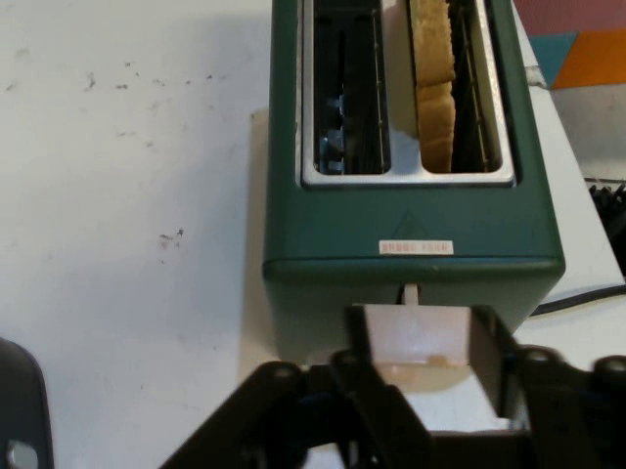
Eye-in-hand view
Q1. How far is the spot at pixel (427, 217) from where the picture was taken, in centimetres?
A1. 24.8

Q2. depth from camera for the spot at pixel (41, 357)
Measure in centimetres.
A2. 38.6

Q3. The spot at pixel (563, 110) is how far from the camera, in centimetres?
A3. 115.7

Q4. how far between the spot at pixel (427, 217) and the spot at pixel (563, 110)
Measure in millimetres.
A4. 1034

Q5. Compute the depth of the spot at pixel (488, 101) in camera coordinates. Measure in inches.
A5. 11.0

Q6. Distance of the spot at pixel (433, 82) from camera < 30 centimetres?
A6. Yes

